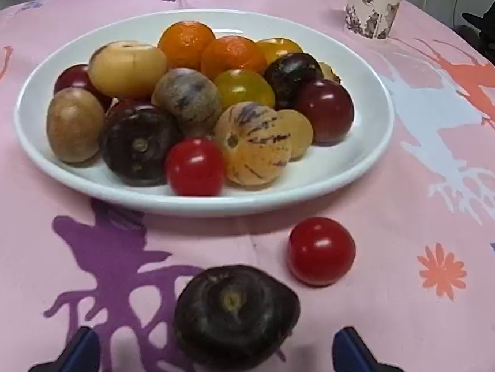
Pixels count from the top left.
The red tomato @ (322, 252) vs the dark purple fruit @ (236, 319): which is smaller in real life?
The red tomato
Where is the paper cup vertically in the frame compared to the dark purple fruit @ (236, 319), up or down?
Up
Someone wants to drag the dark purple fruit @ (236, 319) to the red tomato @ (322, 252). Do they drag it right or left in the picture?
Right
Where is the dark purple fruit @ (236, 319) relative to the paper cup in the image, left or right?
Left
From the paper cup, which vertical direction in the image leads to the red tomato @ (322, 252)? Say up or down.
Down
